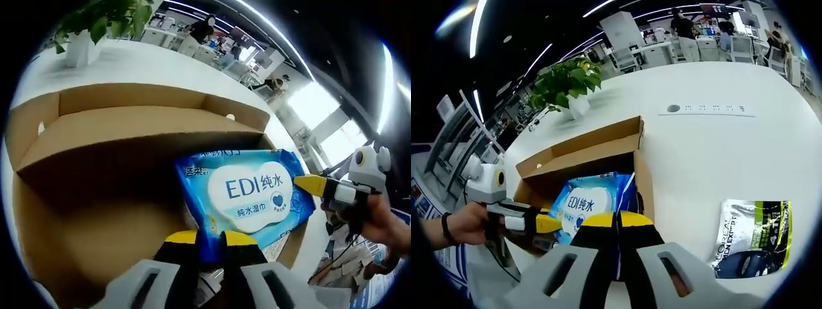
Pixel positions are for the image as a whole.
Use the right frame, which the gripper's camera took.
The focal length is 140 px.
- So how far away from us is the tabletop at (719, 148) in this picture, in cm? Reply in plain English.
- The camera is separated from the tabletop at (719, 148) by 21.0 cm.
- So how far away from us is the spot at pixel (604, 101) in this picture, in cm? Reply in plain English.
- The camera is separated from the spot at pixel (604, 101) by 64.0 cm.
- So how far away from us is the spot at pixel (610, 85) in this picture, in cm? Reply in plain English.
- The camera is separated from the spot at pixel (610, 85) by 82.8 cm.
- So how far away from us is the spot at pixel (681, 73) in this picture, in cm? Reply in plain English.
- The camera is separated from the spot at pixel (681, 73) by 53.0 cm.
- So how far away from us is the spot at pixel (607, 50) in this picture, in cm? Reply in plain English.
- The camera is separated from the spot at pixel (607, 50) by 431.3 cm.
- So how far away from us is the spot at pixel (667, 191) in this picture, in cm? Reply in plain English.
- The camera is separated from the spot at pixel (667, 191) by 21.1 cm.
